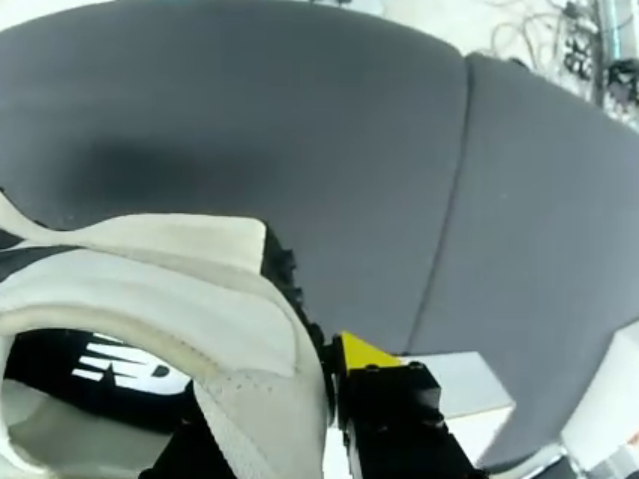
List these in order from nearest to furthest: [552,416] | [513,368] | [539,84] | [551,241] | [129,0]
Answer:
[129,0] → [539,84] → [551,241] → [513,368] → [552,416]

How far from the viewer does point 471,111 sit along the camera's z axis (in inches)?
10.63

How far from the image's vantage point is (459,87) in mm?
263

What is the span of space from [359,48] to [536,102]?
0.683 feet

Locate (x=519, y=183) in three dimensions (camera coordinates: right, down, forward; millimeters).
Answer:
(220, -57, 294)

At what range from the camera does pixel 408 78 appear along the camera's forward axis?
0.259m

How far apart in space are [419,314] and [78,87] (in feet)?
1.487

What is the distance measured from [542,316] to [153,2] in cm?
60.4

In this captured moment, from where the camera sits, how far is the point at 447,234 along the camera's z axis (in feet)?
1.007

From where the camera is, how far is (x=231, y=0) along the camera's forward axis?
0.227 m

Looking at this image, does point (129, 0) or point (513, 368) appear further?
point (513, 368)

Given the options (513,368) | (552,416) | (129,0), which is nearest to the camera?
(129,0)

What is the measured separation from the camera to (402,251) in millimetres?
310

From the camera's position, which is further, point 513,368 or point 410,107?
point 513,368

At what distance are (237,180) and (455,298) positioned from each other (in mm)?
262

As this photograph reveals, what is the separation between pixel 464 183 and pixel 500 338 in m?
0.220

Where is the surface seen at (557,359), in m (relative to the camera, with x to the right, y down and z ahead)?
(0.390, 0.207, 0.387)

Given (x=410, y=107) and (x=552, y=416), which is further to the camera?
(x=552, y=416)

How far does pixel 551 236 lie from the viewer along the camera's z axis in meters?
0.316

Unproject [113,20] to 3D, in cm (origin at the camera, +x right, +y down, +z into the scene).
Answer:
(-21.8, -22.5, 21.9)

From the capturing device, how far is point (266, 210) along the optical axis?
11.43 inches

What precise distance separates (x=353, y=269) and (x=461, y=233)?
11.9cm

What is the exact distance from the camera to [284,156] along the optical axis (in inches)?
10.88
